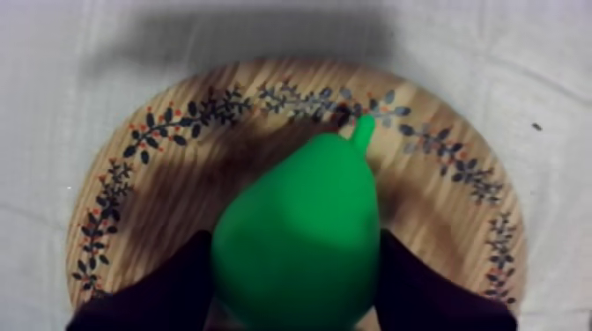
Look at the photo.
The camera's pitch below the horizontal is 82°.
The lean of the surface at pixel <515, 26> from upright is 90°.
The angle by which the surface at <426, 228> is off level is 8°.
